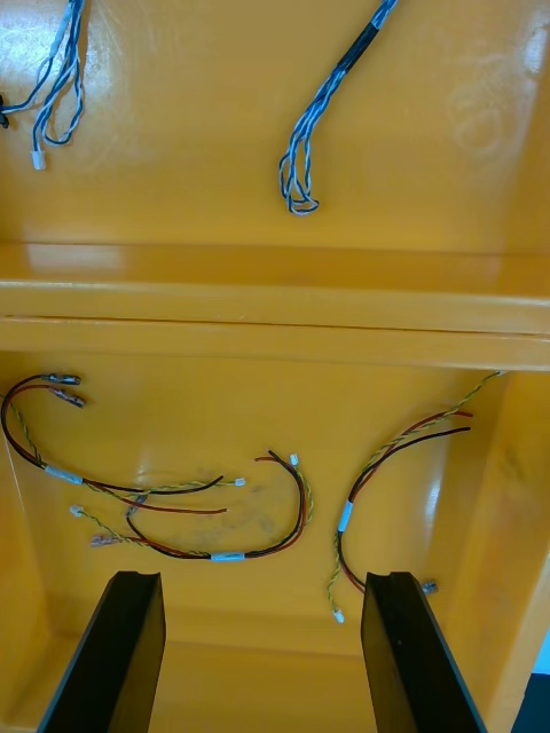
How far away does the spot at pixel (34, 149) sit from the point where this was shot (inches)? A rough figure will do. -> Its depth is about 8 in.
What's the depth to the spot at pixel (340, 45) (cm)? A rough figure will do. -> It's about 19 cm away.
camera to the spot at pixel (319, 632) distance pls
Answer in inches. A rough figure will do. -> Maybe 13 in.
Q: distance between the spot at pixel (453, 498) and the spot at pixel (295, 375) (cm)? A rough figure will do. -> Roughly 13 cm in a straight line.
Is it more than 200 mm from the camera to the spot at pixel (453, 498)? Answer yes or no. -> Yes
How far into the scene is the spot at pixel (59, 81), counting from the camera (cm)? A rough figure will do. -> Roughly 20 cm.
